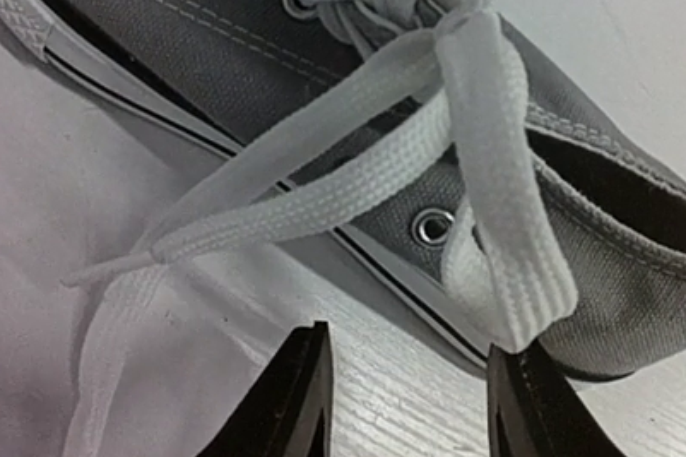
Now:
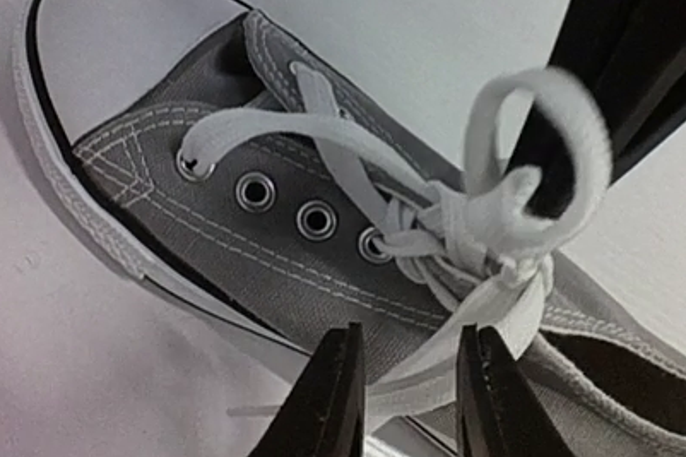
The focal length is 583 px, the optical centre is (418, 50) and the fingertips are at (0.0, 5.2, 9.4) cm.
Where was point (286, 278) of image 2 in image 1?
[195, 24]
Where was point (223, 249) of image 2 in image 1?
out of view
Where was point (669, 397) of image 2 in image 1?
[659, 212]
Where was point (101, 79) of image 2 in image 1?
out of view
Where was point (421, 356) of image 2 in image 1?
[330, 101]
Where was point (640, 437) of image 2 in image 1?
[624, 251]
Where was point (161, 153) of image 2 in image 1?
out of view
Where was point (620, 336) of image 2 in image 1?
[591, 139]
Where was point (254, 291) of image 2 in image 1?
[155, 38]
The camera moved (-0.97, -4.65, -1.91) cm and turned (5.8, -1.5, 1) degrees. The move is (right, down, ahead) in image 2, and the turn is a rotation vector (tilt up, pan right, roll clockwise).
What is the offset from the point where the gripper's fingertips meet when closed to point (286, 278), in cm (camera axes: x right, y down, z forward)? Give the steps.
Match in image 1: (195, 24)
Lens distortion: too large to triangulate
Estimated depth ≈ 12.8 cm
Right of the camera ≈ -3.1 cm
Down from the camera ≈ 5.3 cm
From the fingertips = (right, down, depth) − fingertips = (-3.1, 5.3, 12.8) − (0.0, 5.2, 9.4) = (-3.1, 0.1, 3.4) cm
Would closing now pinch that exact spot? no
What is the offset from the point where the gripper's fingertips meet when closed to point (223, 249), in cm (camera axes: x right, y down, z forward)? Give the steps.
Match in image 1: out of view, so can't triangulate
Estimated depth ≈ 12.5 cm
Right of the camera ≈ -4.5 cm
Down from the camera ≈ 4.6 cm
From the fingertips = (right, down, depth) − fingertips = (-4.5, 4.6, 12.5) − (0.0, 5.2, 9.4) = (-4.5, -0.6, 3.1) cm
Would closing now pinch that exact spot? no
